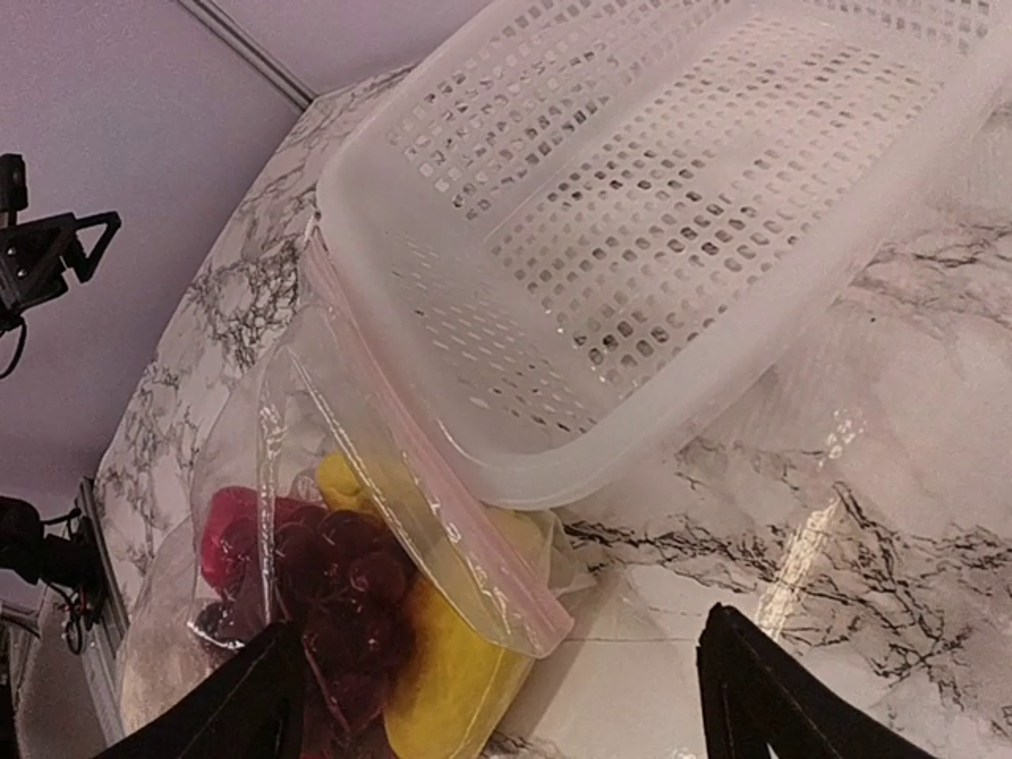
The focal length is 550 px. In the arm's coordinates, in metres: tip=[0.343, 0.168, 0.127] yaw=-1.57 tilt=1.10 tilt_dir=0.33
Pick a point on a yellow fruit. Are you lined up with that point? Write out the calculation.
Yellow fruit: pixel (459, 683)
Spot straight below the gripper: (670, 652)
Offset right in the image ≈ -0.062 m
Offset up in the image ≈ -0.008 m
Image right, in the arm's axes = (cos(yaw), sin(yaw)) = (cos(-1.57), sin(-1.57)) = (0.001, -1.000)
Image up, in the arm's axes = (-sin(yaw), cos(yaw)) = (1.000, 0.001)
Move = offset right · image right + offset up · image up = -0.062 · (0.001, -1.000) + (-0.008) · (1.000, 0.001) = (-0.008, 0.062) m
Target = tip + move = (0.343, 0.168) + (-0.008, 0.062) = (0.335, 0.230) m
Length of the move = √((-0.008)² + 0.062²) = 0.063 m
Lined up (within 0.02 m)? 0.063 ≥ 0.02, so no
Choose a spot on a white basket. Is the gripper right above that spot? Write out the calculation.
White basket: pixel (609, 198)
Spot straight below the gripper: (670, 652)
Offset right in the image ≈ 0.008 m, after correcting for the viewing angle (in raw pixels, the point is left of the landing spot)
Offset up in the image ≈ 0.233 m
Image right, in the arm's axes = (cos(yaw), sin(yaw)) = (cos(-1.57), sin(-1.57)) = (0.001, -1.000)
Image up, in the arm's axes = (-sin(yaw), cos(yaw)) = (1.000, 0.001)
Move = offset right · image right + offset up · image up = 0.008 · (0.001, -1.000) + 0.233 · (1.000, 0.001) = (0.233, -0.008) m
Target = tip + move = (0.343, 0.168) + (0.233, -0.008) = (0.576, 0.160) m
Length of the move = √(0.233² + (-0.008)²) = 0.233 m
Lined up (within 0.02 m)? 0.233 ≥ 0.02, so no
